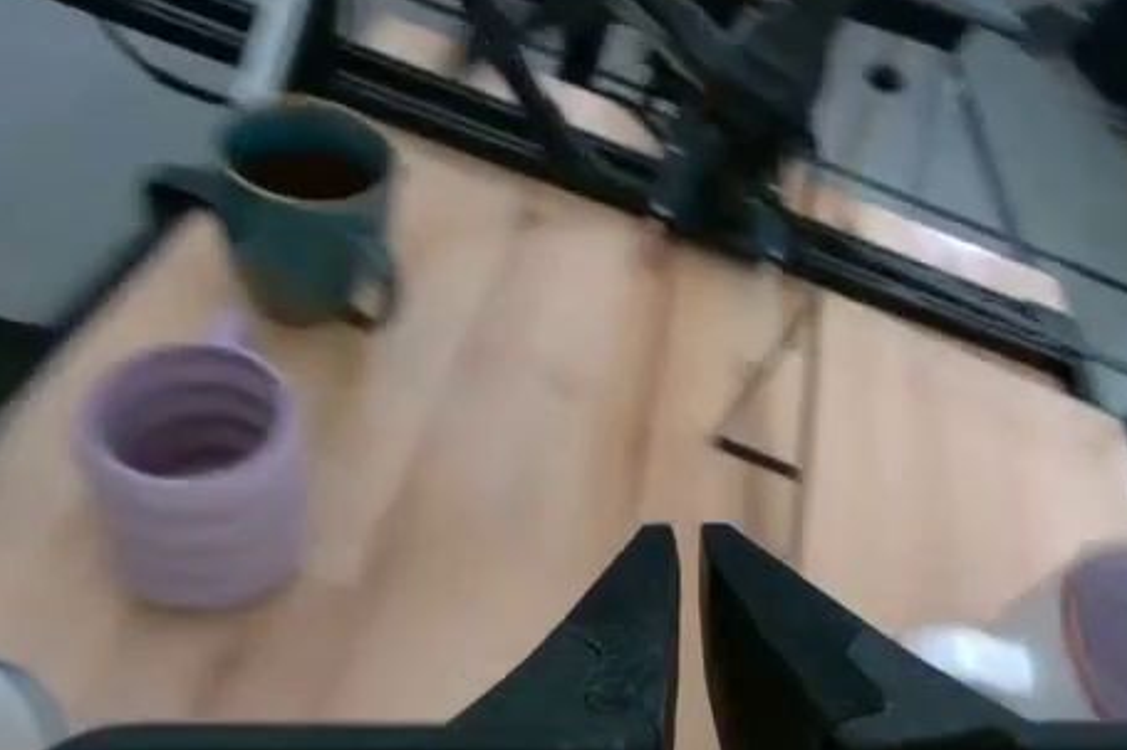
the ribbed lavender mug at (191, 451) vs the handle at (362, 320) nearer: The ribbed lavender mug
longest side of the ribbed lavender mug at (191, 451): 12.1cm
d(the handle at (362, 320), the green mug at (330, 149)): 10.5cm
